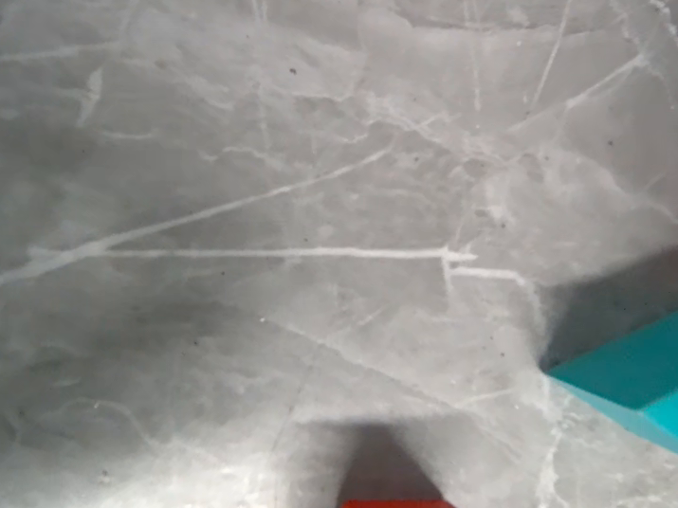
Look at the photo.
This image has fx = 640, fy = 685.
| the surface at <651, 470> vs the surface at <270, 175> depth delta | 5 cm |
| the surface at <434, 251> depth estimate | 15 cm |
| the surface at <512, 10> depth (from camera) | 16 cm |
